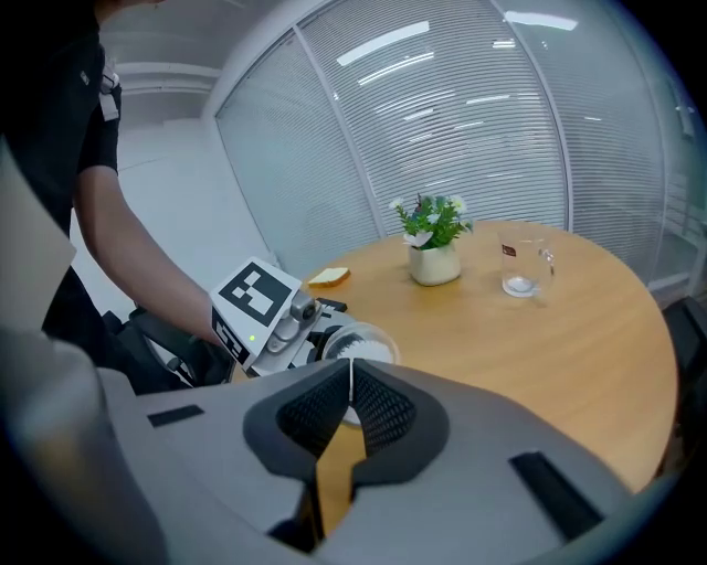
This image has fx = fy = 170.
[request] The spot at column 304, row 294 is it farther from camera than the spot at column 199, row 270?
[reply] Nope.
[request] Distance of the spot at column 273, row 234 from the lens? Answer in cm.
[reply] 134.7 centimeters.
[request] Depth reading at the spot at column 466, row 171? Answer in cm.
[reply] 63.4 centimeters.
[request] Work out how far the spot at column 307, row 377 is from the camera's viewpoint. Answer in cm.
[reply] 7.3 centimeters.
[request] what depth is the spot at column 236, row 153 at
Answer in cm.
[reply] 106.5 centimeters.
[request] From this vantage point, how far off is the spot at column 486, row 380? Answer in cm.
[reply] 13.8 centimeters.
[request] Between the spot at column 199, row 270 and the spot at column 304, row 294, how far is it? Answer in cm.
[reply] 141.0 centimeters.
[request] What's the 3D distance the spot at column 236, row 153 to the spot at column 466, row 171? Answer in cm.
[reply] 172.1 centimeters.
